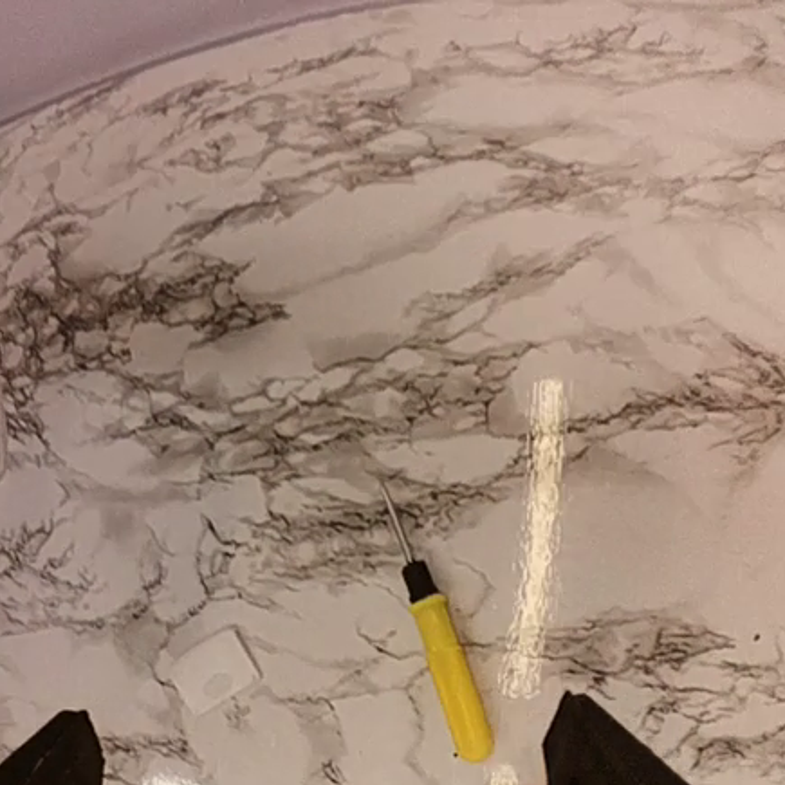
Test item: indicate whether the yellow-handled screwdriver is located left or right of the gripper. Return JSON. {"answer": "right"}
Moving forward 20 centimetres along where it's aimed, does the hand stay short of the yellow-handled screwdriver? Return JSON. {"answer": false}
